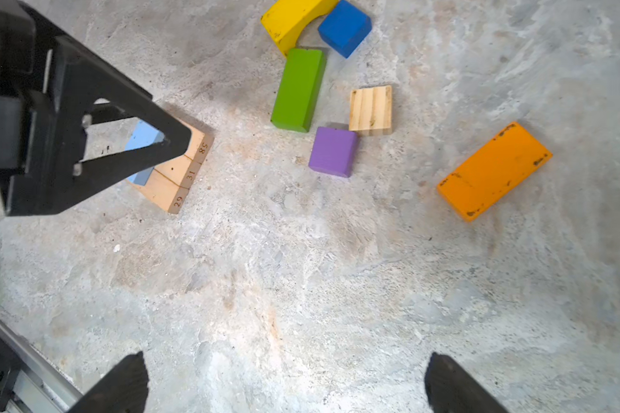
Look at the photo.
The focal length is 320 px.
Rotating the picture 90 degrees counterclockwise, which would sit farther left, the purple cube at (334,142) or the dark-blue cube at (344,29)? The dark-blue cube.
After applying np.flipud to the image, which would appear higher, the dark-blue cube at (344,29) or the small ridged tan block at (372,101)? The small ridged tan block.
